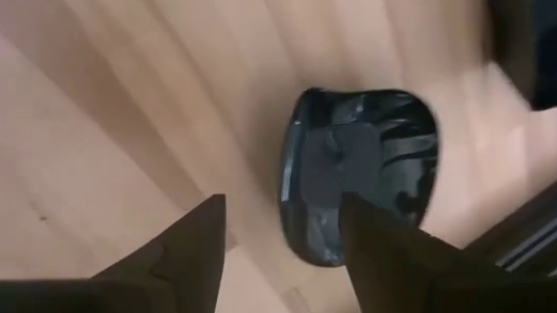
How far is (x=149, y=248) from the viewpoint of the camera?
0.219 ft

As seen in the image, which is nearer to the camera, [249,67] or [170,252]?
[170,252]

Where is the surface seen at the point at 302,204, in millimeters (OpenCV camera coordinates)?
(10, 22, 160)

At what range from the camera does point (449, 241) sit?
0.806ft

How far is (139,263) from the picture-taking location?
0.200ft

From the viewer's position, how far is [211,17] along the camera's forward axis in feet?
0.443

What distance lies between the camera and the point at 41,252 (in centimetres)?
14.2

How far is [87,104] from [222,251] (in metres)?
0.081

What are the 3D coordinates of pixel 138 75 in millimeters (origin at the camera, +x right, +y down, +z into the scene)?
(-55, -32, 132)

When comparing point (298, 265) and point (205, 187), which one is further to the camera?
point (298, 265)

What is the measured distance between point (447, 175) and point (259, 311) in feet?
0.463

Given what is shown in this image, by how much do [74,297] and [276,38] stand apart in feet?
0.439

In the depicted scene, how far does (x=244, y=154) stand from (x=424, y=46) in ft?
0.352

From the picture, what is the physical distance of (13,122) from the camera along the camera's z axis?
12.0cm

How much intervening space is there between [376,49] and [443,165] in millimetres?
90

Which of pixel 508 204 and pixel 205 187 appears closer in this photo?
pixel 205 187

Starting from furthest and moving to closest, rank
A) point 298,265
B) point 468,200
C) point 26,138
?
point 468,200 > point 298,265 > point 26,138

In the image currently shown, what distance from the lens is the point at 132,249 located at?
15.8 centimetres

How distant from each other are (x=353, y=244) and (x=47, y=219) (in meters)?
0.124

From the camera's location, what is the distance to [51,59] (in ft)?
0.388

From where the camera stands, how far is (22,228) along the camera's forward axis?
136 millimetres

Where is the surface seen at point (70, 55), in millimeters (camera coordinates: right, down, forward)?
(-76, -37, 120)

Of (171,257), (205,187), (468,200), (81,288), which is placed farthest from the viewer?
(468,200)
